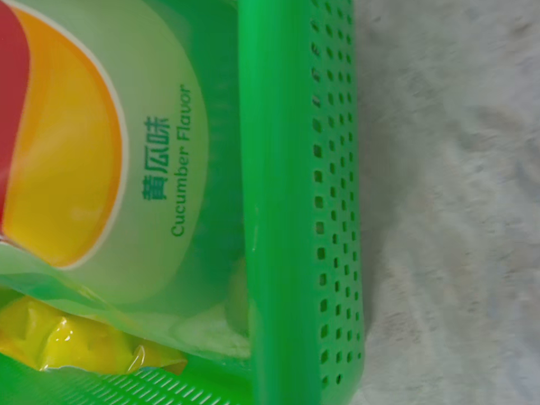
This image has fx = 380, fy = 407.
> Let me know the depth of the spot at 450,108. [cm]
It's about 15.9cm away.
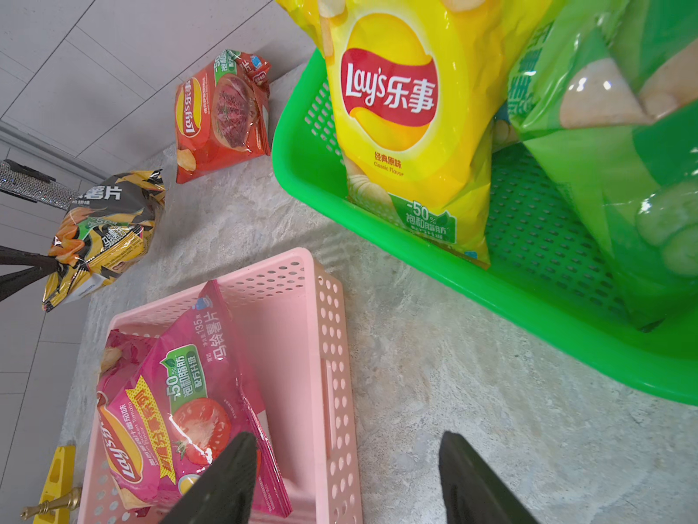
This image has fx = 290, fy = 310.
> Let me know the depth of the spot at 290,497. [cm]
It's about 28.8cm away.
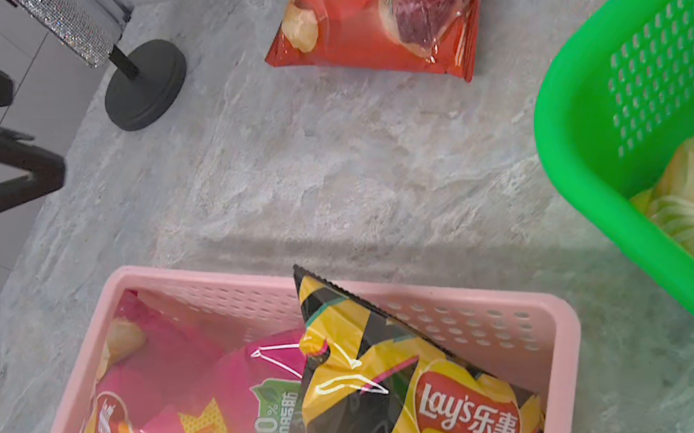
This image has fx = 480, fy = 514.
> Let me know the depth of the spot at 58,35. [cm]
It's about 53.1cm away.
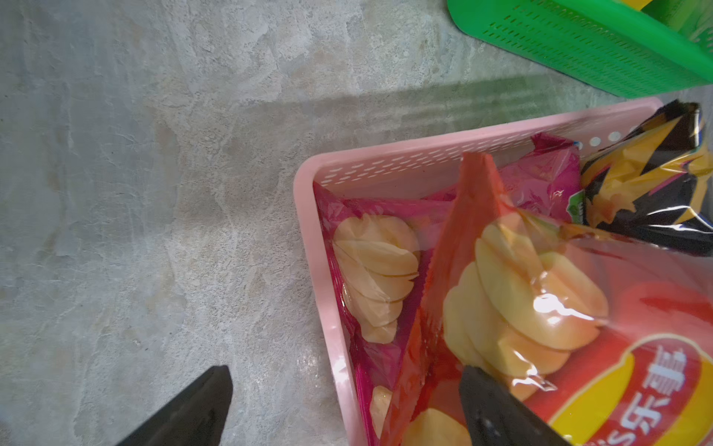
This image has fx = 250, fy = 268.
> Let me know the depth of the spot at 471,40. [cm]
It's about 25.9cm away.
